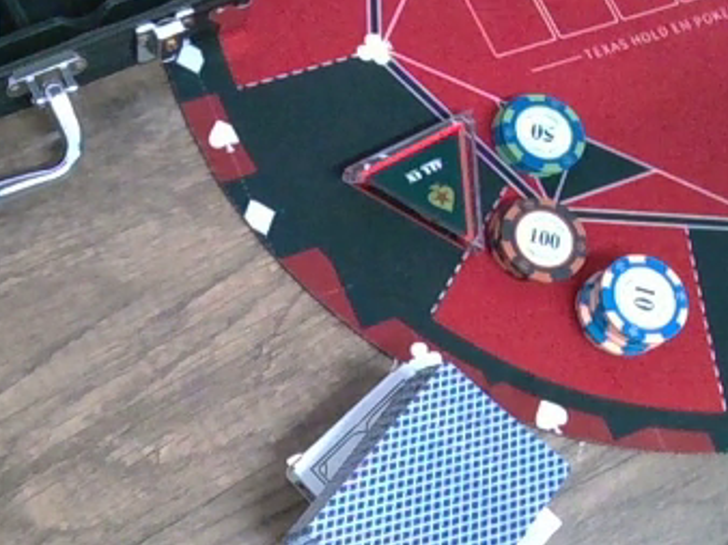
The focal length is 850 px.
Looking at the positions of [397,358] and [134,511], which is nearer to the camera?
[134,511]

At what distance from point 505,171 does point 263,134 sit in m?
0.11

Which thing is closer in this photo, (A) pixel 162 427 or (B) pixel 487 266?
(A) pixel 162 427

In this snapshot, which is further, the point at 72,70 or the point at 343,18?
the point at 343,18

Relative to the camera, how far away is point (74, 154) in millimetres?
348

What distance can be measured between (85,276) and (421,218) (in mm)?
149

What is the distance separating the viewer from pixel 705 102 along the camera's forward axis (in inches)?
17.73

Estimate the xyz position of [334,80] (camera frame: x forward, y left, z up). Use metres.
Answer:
(0.404, 0.015, 0.089)

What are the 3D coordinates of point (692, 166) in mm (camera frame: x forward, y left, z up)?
(434, -156, 50)

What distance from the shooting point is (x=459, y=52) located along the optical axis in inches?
16.77

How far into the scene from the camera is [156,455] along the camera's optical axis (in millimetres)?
325

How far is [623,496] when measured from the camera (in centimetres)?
36.8

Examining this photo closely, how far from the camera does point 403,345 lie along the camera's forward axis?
1.198ft

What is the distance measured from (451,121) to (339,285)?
0.309 feet

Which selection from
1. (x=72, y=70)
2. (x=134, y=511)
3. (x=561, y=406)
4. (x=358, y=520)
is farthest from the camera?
(x=561, y=406)

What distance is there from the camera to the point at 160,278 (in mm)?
351

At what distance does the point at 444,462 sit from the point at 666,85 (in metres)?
0.24

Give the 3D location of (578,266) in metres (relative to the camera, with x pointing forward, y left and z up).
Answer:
(0.387, -0.093, 0.002)

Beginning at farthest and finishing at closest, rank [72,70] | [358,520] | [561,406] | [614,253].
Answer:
1. [614,253]
2. [561,406]
3. [72,70]
4. [358,520]

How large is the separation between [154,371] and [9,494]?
0.07 m

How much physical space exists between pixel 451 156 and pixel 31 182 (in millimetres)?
186

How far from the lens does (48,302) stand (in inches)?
13.21

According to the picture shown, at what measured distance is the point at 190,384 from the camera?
33.8 cm
